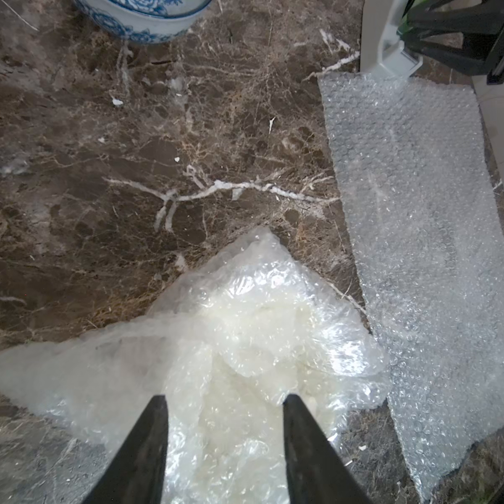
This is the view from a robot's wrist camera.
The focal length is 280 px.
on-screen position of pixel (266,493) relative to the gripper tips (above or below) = below
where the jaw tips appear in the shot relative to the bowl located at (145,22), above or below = below
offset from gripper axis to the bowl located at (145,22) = 4.7 centimeters left; 12.7 centimeters up
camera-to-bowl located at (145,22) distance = 17.0 centimeters
